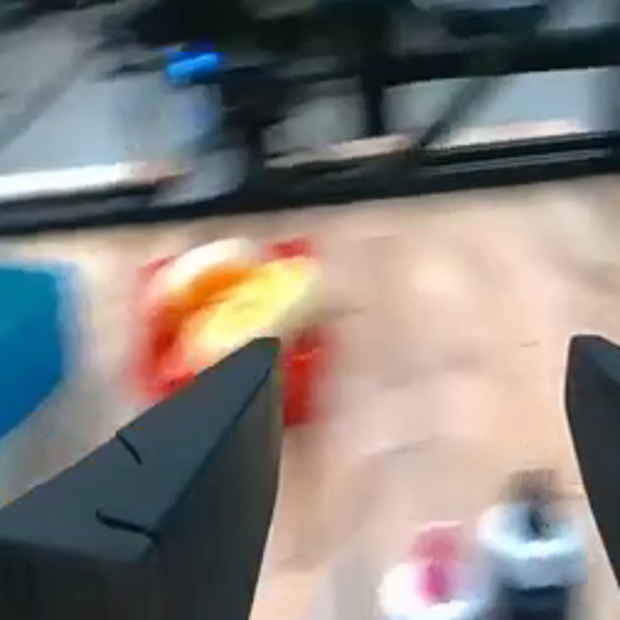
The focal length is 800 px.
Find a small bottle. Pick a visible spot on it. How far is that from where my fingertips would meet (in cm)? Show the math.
Where the fingertips would meet: at (432, 365), depth ≈ 11.0 cm
Small bottle: at (530, 540), depth ≈ 26.8 cm
Forward = object depth - fingertip depth = 26.8 - 11.0 = 15.8 cm
Right of the fingertips ≈ 4.8 cm
Down from the fingertips ≈ 8.7 cm
Straight-line distance = √(forward² + right² + down²) = √(15.8² + 4.8² + 8.7²) = 18.7 cm
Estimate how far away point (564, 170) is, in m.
0.777
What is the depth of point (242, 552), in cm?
8.2
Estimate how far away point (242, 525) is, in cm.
8.2
